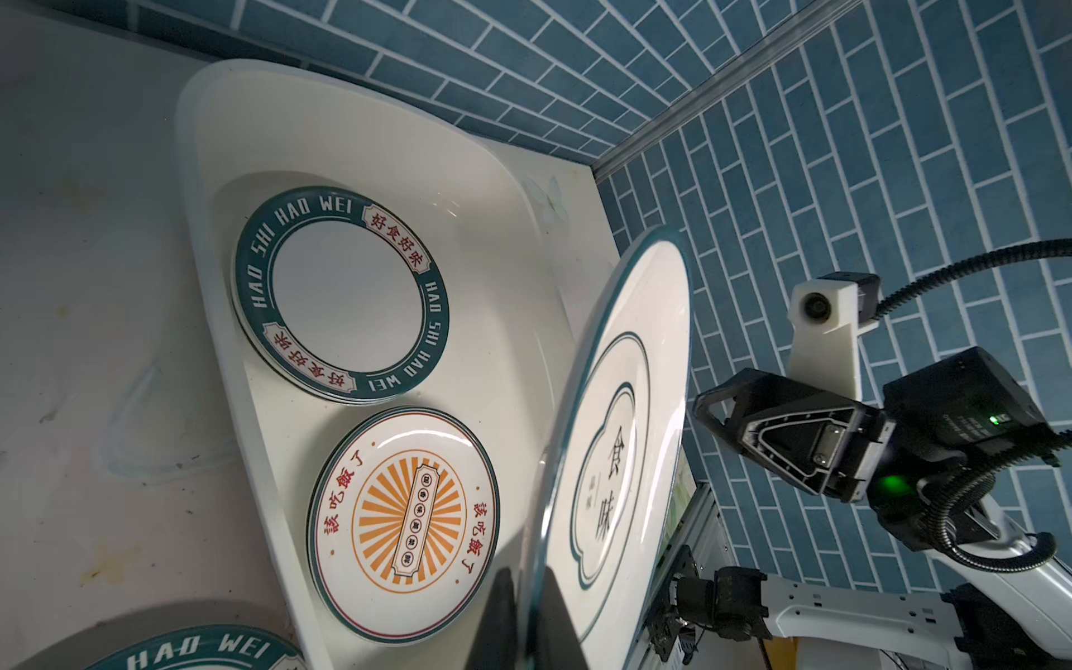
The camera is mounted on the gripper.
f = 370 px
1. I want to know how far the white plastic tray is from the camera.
about 10.8 inches
